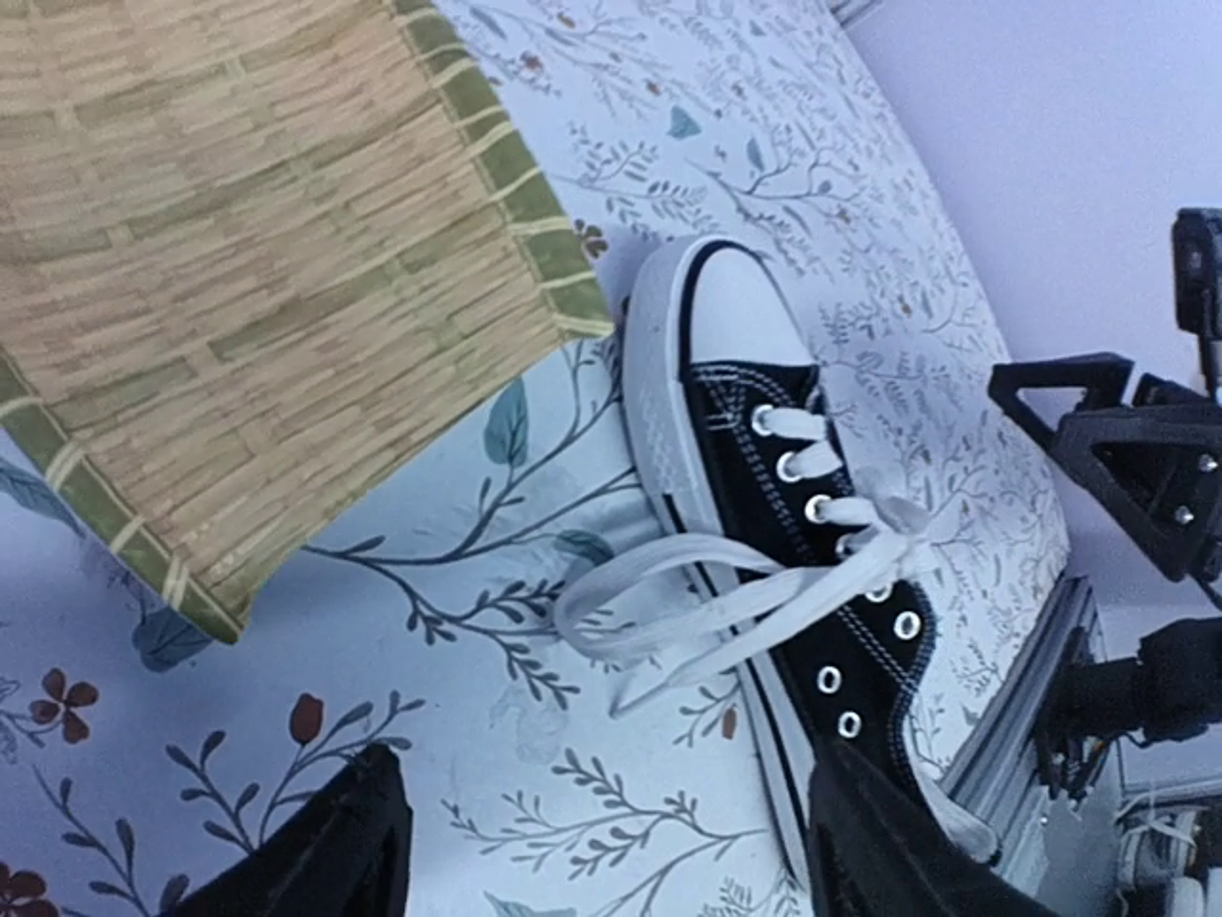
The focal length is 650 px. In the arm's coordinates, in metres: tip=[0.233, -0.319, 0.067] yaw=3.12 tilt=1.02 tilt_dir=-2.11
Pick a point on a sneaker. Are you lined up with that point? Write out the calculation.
Sneaker: pixel (739, 447)
Spot straight below the gripper: (439, 750)
Offset right in the picture ≈ 0.073 m
Offset up in the picture ≈ 0.085 m
Picture right, in the arm's axes = (cos(yaw), sin(yaw)) = (cos(3.12), sin(3.12)) = (-1.000, 0.022)
Picture up, in the arm's axes = (-sin(yaw), cos(yaw)) = (-0.022, -1.000)
Move = offset right · picture right + offset up · picture up = 0.073 · (-1.000, 0.022) + 0.085 · (-0.022, -1.000) = (-0.075, -0.083) m
New position = tip + move = (0.233, -0.319) + (-0.075, -0.083) = (0.158, -0.402) m
Distance to move = √((-0.075)² + (-0.083)²) = 0.112 m
Lined up (within 0.02 m)? 0.112 ≥ 0.02, so no
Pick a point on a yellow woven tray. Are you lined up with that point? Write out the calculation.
Yellow woven tray: pixel (291, 243)
Spot straight below the gripper: (439, 750)
Offset right in the picture ≈ -0.057 m
Offset up in the picture ≈ 0.112 m
Picture right, in the arm's axes = (cos(yaw), sin(yaw)) = (cos(3.12), sin(3.12)) = (-1.000, 0.022)
Picture up, in the arm's axes = (-sin(yaw), cos(yaw)) = (-0.022, -1.000)
Move = offset right · picture right + offset up · picture up = -0.057 · (-1.000, 0.022) + 0.112 · (-0.022, -1.000) = (0.055, -0.113) m
New position = tip + move = (0.233, -0.319) + (0.055, -0.113) = (0.288, -0.432) m
Distance to move = √(0.055² + (-0.113)²) = 0.126 m
Lined up (within 0.02 m)? 0.126 ≥ 0.02, so no
